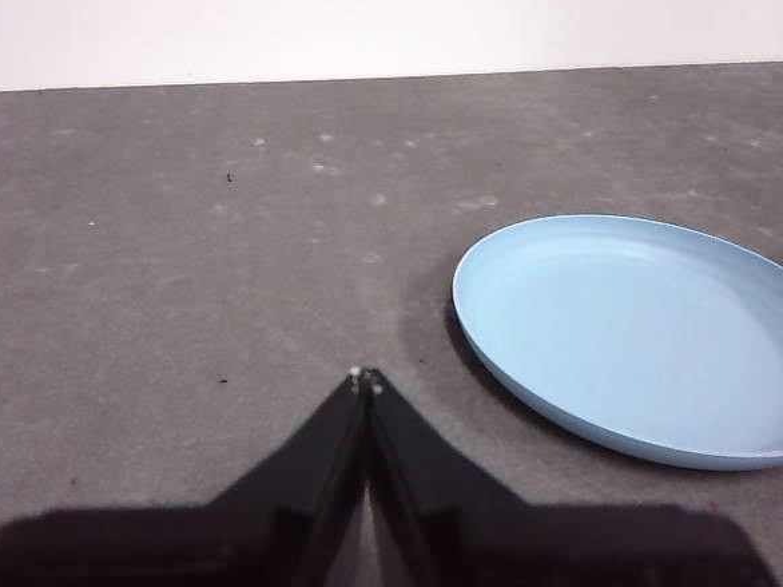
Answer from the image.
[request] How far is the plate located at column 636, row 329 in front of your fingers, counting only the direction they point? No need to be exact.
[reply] roughly 187 mm
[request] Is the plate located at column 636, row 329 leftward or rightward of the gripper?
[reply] right
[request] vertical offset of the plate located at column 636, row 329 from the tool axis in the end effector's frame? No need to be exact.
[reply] 78 mm down
